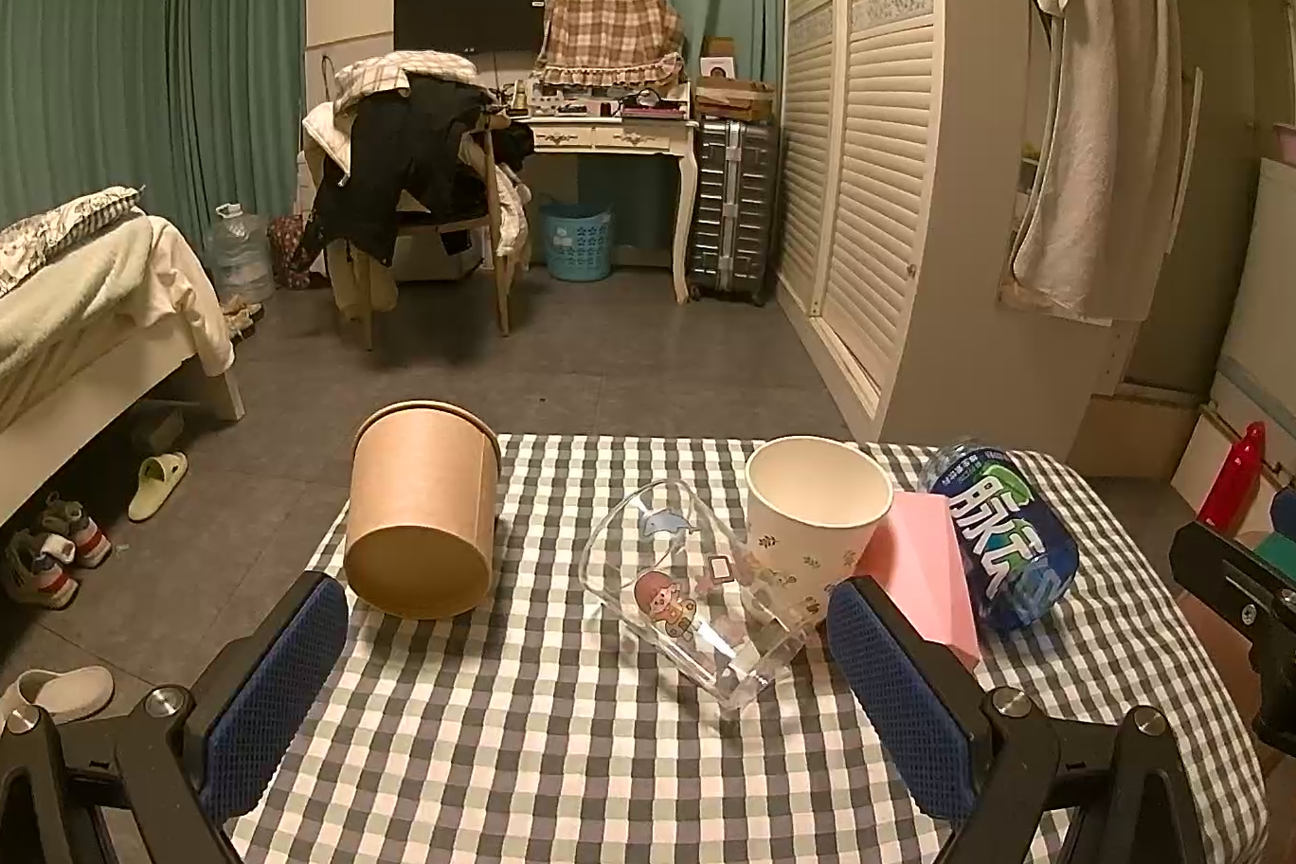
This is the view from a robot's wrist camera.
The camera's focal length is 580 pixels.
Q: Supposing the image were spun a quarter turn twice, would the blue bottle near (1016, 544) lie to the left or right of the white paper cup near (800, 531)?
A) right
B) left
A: B
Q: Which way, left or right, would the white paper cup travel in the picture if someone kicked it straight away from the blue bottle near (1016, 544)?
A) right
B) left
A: B
